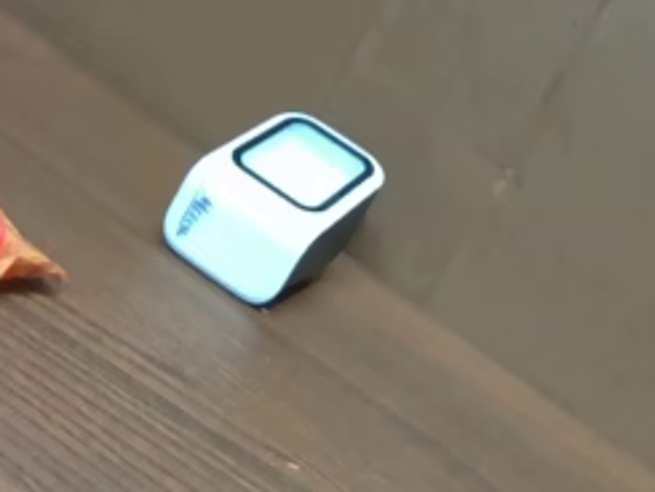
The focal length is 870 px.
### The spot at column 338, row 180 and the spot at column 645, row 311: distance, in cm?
24.1 cm

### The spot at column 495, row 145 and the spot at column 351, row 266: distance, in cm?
14.5 cm

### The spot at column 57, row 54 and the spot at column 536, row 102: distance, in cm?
41.5 cm

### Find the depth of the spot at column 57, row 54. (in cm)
78.1 cm

